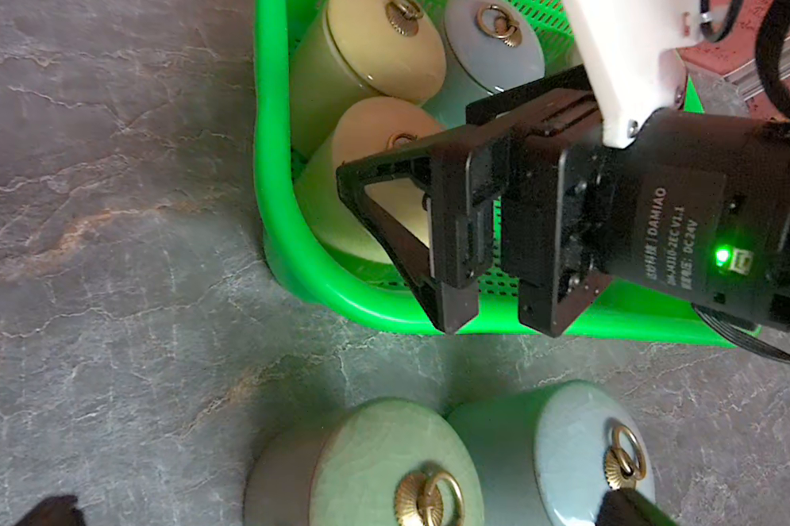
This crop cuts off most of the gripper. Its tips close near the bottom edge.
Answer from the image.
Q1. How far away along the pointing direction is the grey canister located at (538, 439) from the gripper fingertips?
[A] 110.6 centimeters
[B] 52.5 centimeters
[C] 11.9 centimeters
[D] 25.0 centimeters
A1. C

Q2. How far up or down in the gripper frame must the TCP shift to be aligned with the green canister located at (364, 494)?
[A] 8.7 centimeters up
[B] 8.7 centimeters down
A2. B

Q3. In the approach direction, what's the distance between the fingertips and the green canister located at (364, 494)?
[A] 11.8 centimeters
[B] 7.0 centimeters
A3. B

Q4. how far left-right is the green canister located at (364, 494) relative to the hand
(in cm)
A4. 0.9 centimeters to the right

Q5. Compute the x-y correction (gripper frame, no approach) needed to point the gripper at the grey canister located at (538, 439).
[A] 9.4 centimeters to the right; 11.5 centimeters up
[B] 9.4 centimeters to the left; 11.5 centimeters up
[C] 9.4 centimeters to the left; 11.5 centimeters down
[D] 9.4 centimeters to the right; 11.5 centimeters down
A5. D

